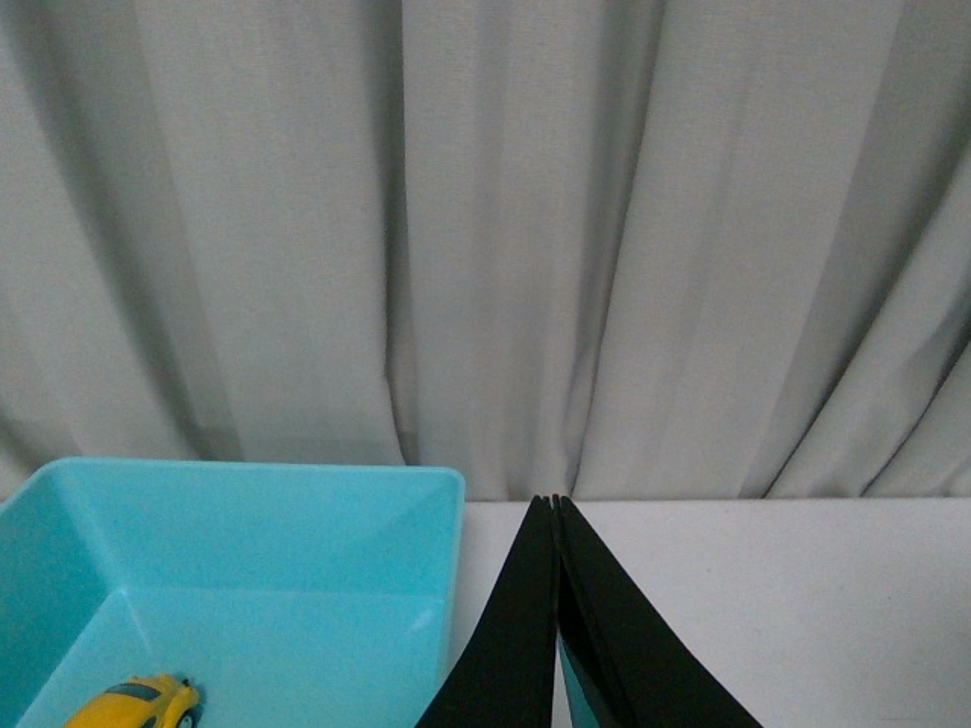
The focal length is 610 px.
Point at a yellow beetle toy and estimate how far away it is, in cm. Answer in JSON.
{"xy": [138, 706], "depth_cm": 28.3}
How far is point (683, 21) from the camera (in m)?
0.276
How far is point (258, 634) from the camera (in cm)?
37.0
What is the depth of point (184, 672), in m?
0.350
